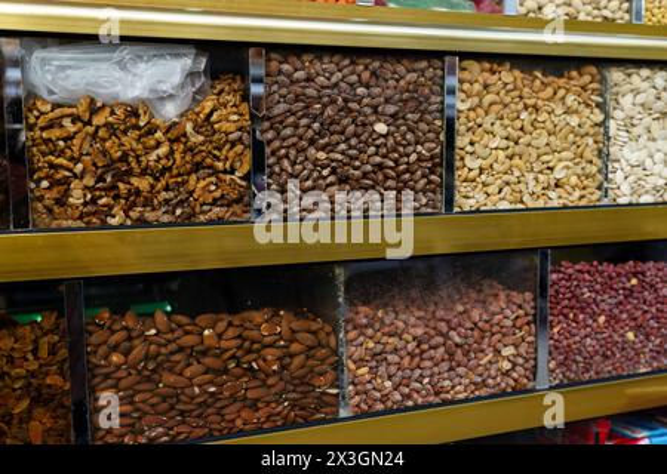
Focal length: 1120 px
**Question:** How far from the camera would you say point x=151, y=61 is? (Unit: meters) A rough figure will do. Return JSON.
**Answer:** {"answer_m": 1.3}

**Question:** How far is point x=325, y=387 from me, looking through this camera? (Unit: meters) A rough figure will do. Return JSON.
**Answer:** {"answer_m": 1.4}

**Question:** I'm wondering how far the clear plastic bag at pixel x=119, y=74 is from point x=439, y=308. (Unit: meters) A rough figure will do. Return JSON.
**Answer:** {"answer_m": 0.5}

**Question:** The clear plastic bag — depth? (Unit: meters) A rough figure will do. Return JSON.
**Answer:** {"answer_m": 1.3}

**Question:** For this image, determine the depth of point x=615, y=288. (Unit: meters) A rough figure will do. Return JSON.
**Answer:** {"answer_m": 1.5}

